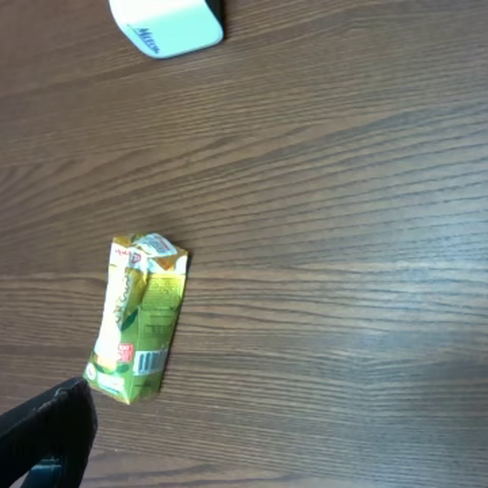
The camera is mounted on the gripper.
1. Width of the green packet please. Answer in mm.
It measures about 58 millimeters.
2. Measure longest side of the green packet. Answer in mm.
Around 139 millimeters long.
